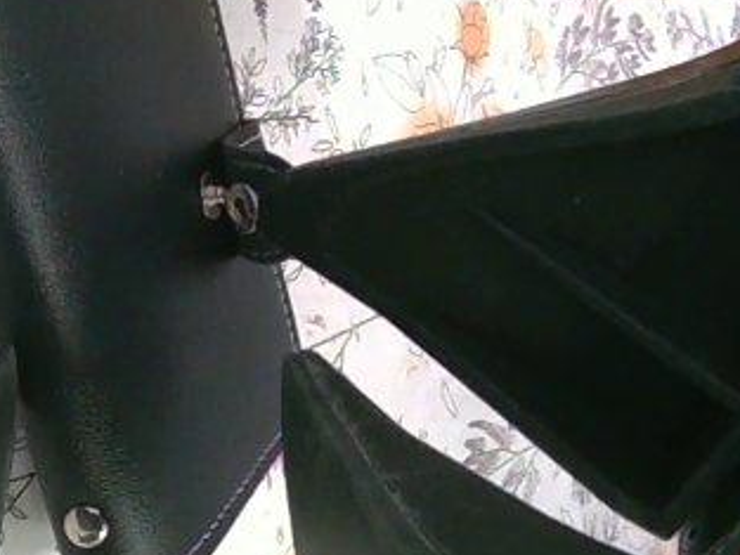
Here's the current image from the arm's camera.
I'd like the distance from the camera to the spot at pixel (599, 516). Use mm.
Answer:
384 millimeters
In this image, which is closer: the spot at pixel (682, 508) or the spot at pixel (549, 527)?
Answer:
the spot at pixel (549, 527)
Pick the farther one: the spot at pixel (336, 438) or the spot at pixel (587, 81).
Answer:
the spot at pixel (587, 81)
Depth reading at the spot at pixel (462, 289)? Use mm.
Answer:
170 millimeters
Taking depth into account, what's the distance between the spot at pixel (549, 527) and the spot at pixel (599, 516)? Use mm.
Answer:
308 millimeters
Distance of the spot at pixel (93, 480) from the lens? Use mm.
Answer:
153 millimeters
Can you estimate how far the spot at pixel (462, 289) is from the spot at pixel (336, 438)? Use mm.
Answer:
64 millimeters
How far do you reckon the spot at pixel (682, 508) is from the spot at pixel (93, 480)? Use mm.
Answer:
86 millimeters
